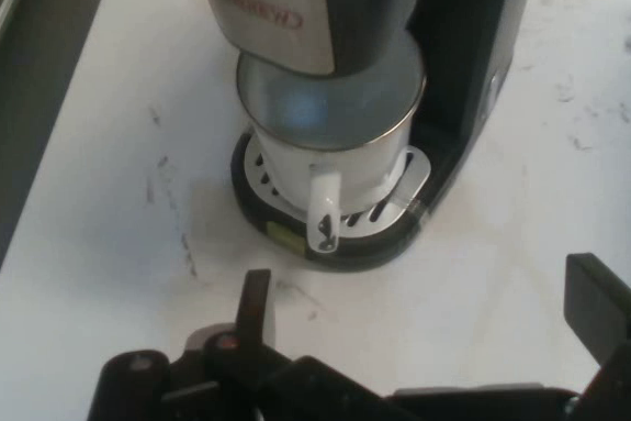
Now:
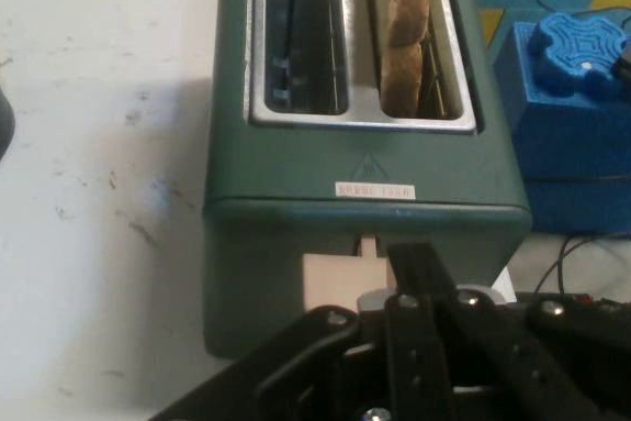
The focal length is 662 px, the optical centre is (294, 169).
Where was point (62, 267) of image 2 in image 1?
[588, 200]
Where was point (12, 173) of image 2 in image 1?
[516, 95]
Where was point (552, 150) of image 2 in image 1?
out of view
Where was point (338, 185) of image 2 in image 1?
out of view
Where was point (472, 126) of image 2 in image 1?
out of view
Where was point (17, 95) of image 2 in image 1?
hidden
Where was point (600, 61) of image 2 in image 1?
out of view
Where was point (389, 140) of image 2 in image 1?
out of view
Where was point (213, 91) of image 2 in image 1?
out of view
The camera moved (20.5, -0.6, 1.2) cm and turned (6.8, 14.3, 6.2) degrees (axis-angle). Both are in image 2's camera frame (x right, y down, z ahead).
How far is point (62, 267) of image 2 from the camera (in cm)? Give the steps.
Match in image 1: (588, 200)
Lens distortion: small
With the camera's turn undone = (588, 200) rotated by (-6.8, -14.3, -6.2) degrees = (414, 253)
Shift in x = 414 - 62 = 352 px
Pixels from centre = 414 - 294 = 120 px
Depth = (focal length * move right - pixels from centre * move ahead) / shift = (662 * 20.5 - 120 * 1.2) / 352 = (13571 - 144) / 352 = 13427 / 352 = 38.1 cm
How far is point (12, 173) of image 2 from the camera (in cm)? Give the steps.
Match in image 1: (516, 95)
Lens distortion: small
With the camera's turn undone = (516, 95) rotated by (-6.8, -14.3, -6.2) degrees = (338, 162)
Shift in x = 338 - 12 = 326 px
Pixels from centre = 338 - 294 = 44 px
Depth = (focal length * move right - pixels from centre * move ahead) / shift = (662 * 20.5 - 44 * 1.2) / 326 = (13571 - 52.8) / 326 = 13518.2 / 326 = 41.5 cm
